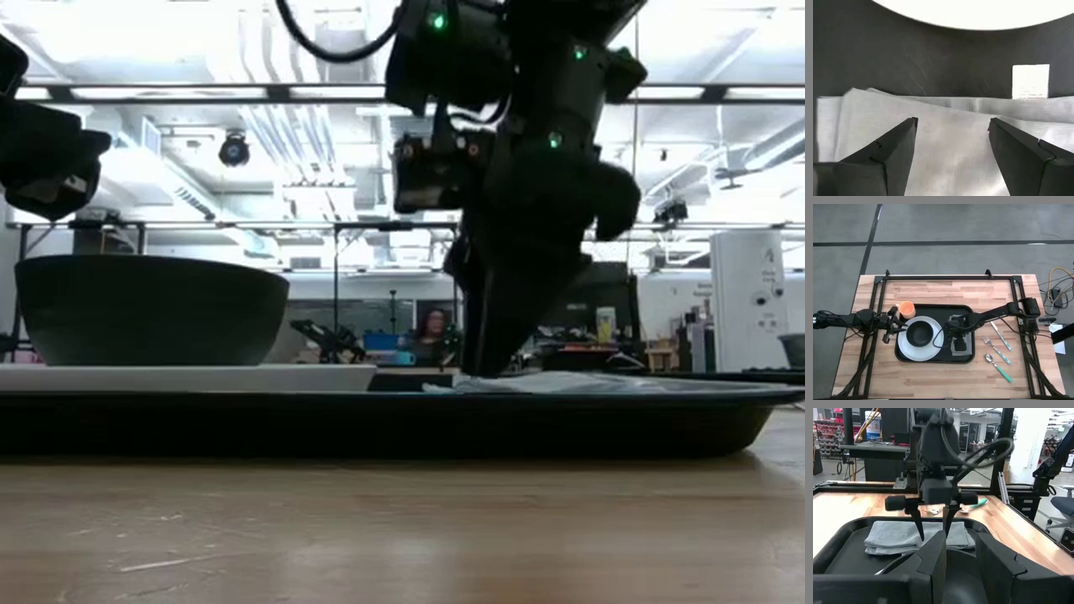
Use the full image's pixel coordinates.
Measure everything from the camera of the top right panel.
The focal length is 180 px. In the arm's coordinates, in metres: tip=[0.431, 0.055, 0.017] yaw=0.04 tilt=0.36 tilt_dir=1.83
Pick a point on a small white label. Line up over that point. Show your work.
Small white label: pixel (1030, 82)
Going straight down, the gripper lands at: (956, 124)
Offset right in the image ≈ 0.053 m
Offset up in the image ≈ 0.029 m
Image right, in the arm's axes = (cos(yaw), sin(yaw)) = (cos(0.04), sin(0.04)) = (0.999, 0.040)
Image up, in the arm's axes = (-sin(yaw), cos(yaw)) = (-0.040, 0.999)
Move = offset right · image right + offset up · image up = 0.053 · (0.999, 0.040) + 0.029 · (-0.040, 0.999) = (0.052, 0.031) m
Goal = tip + move = (0.431, 0.055) + (0.052, 0.031) = (0.483, 0.086) m
Distance to move = √(0.052² + 0.031²) = 0.061 m
Lined up before moving (within 0.02 m)? 0.061 ≥ 0.02, so no
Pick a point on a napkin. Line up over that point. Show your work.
Napkin: pixel (951, 158)
Going straight down, the gripper lands at: (956, 124)
Offset right in the image ≈ -0.003 m
Offset up in the image ≈ -0.025 m
Image right, in the arm's axes = (cos(yaw), sin(yaw)) = (cos(0.04), sin(0.04)) = (0.999, 0.040)
Image up, in the arm's axes = (-sin(yaw), cos(yaw)) = (-0.040, 0.999)
Move = offset right · image right + offset up · image up = -0.003 · (0.999, 0.040) + (-0.025) · (-0.040, 0.999) = (-0.002, -0.025) m
Goal = tip + move = (0.431, 0.055) + (-0.002, -0.025) = (0.429, 0.030) m
Distance to move = √((-0.002)² + (-0.025)²) = 0.025 m
Lined up before moving (within 0.02 m)? 0.025 ≥ 0.02, so no
